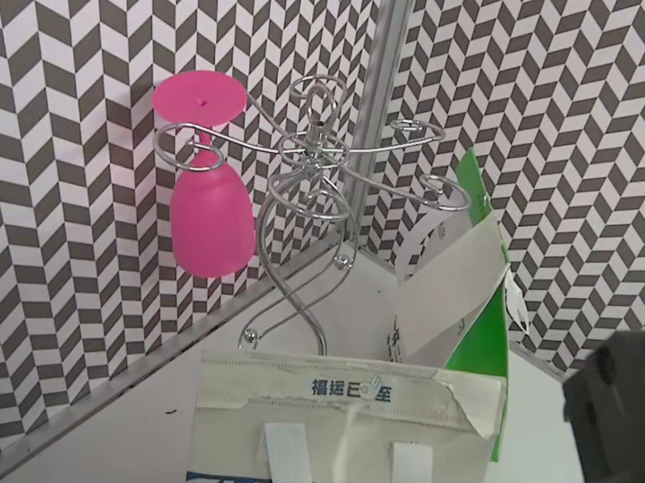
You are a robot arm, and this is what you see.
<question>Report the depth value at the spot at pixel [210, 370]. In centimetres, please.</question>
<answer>32.8 centimetres</answer>
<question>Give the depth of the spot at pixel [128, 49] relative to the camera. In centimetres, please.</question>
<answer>45.6 centimetres</answer>
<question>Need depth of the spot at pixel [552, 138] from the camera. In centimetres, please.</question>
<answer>69.6 centimetres</answer>
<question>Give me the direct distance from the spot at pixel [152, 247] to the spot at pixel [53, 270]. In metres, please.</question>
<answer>0.114 metres</answer>
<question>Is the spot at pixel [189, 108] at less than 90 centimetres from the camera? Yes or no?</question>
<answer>yes</answer>
